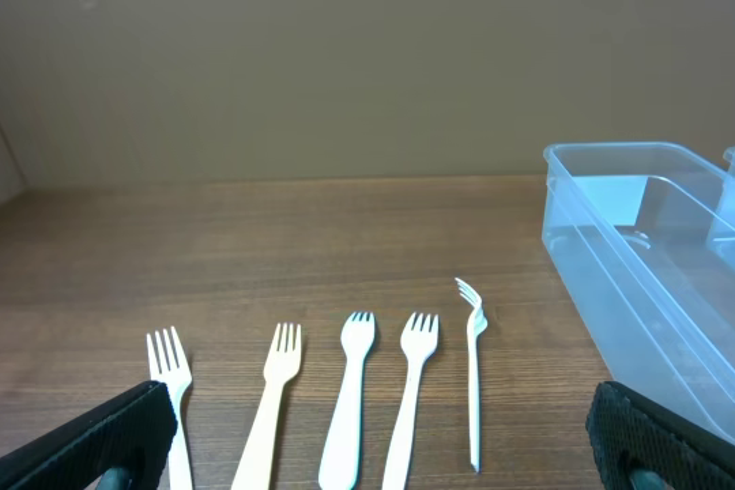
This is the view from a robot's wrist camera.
Query: Taking x to grow rightward, would the offset dx = x_centre - x_object for the white fork seen at 168,355 be negative or positive?
Result: positive
Query: After rotating this photo by 360 degrees, is the thin white utensil seen at 339,463 to the left or right of the white fork seen at 168,355?
Result: right
